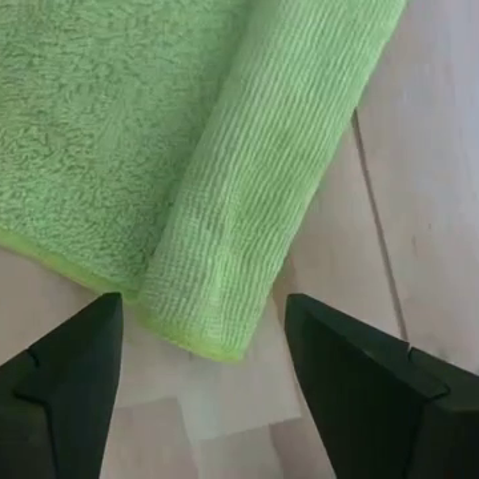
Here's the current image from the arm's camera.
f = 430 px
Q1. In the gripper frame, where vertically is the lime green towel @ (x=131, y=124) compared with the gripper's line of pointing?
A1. Up 1.6 inches.

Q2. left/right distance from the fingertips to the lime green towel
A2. Left 1.1 inches.

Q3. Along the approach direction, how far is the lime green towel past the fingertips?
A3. 2.7 inches.

